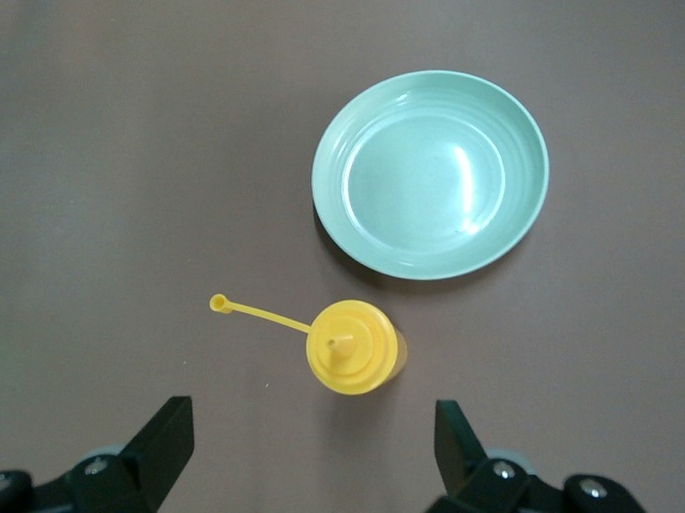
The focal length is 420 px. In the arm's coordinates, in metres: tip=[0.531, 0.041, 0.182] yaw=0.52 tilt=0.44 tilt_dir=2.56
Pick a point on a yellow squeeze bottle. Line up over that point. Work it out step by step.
Yellow squeeze bottle: pixel (351, 346)
Spot straight below the gripper: (376, 390)
Error right in the image ≈ 0.008 m (as if seen from straight overhead; perspective puts the point's pixel left of the landing spot)
Error up in the image ≈ 0.026 m
Image right, in the arm's axes = (cos(yaw), sin(yaw)) = (cos(0.52), sin(0.52)) = (0.868, 0.497)
Image up, in the arm's axes = (-sin(yaw), cos(yaw)) = (-0.497, 0.868)
Move = error right × image right + error up × image up = 0.008 × (0.868, 0.497) + 0.026 × (-0.497, 0.868) = (-0.006, 0.027) m
Goal = tip + move = (0.531, 0.041) + (-0.006, 0.027) = (0.525, 0.068) m
Distance to move = √((-0.006)² + 0.027²) = 0.028 m
Lined up before moving (within 0.02 m)? 0.028 ≥ 0.02, so no
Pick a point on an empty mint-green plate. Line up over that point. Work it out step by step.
Empty mint-green plate: pixel (431, 172)
Spot straight below the gripper: (376, 390)
Error right in the image ≈ 0.055 m
Error up in the image ≈ 0.187 m
Image right, in the arm's axes = (cos(yaw), sin(yaw)) = (cos(0.52), sin(0.52)) = (0.868, 0.497)
Image up, in the arm's axes = (-sin(yaw), cos(yaw)) = (-0.497, 0.868)
Move = error right × image right + error up × image up = 0.055 × (0.868, 0.497) + 0.187 × (-0.497, 0.868) = (-0.045, 0.190) m
Goal = tip + move = (0.531, 0.041) + (-0.045, 0.190) = (0.486, 0.231) m
Distance to move = √((-0.045)² + 0.190²) = 0.195 m
Lined up before moving (within 0.02 m)? 0.195 ≥ 0.02, so no
